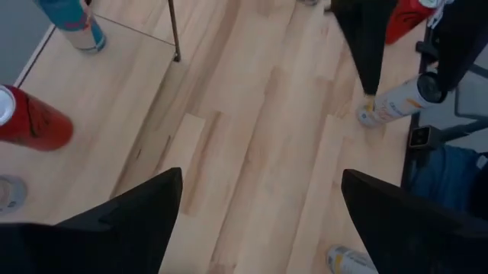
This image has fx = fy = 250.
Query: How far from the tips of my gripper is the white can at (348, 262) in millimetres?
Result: ~375mm
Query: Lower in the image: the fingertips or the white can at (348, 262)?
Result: the white can at (348, 262)
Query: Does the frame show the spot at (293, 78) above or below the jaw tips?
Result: above
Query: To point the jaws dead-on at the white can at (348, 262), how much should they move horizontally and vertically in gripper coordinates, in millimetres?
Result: 156mm to the right / 268mm down
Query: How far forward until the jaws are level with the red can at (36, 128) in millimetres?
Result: ~191mm
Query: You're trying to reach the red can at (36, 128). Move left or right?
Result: left
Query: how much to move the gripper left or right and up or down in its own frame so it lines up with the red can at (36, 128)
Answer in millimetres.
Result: 270mm to the left / 35mm down
